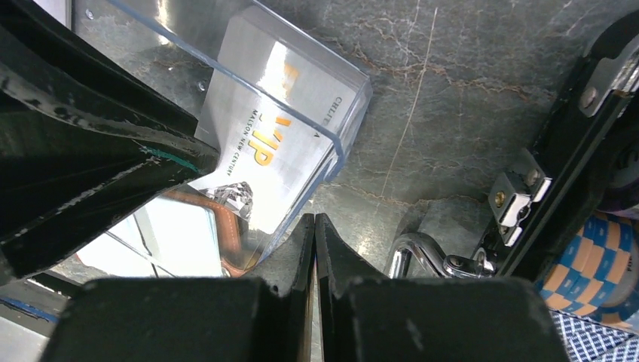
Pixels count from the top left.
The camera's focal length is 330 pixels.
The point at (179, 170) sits 13.3cm from the camera.
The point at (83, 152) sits 9.9cm from the camera.
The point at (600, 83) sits 8.4cm from the camera.
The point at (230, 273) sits 20.6cm from the camera.
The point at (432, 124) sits 13.4cm from the camera.
